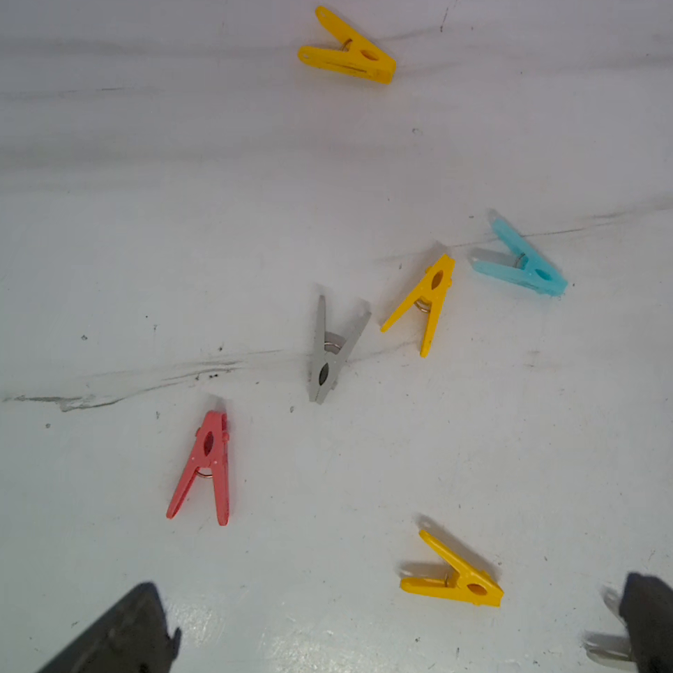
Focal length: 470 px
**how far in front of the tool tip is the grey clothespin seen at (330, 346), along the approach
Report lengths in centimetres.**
Still 17.1 centimetres.

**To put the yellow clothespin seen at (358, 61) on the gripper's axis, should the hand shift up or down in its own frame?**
It's up.

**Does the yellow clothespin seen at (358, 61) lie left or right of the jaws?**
Looks like left.

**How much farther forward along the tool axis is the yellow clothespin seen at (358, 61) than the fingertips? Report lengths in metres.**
0.248 metres.

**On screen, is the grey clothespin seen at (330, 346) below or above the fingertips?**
The grey clothespin seen at (330, 346) appears above the fingertips in the photo.

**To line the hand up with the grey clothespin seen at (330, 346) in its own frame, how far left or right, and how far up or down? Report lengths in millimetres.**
Move 27 millimetres left and 39 millimetres down.

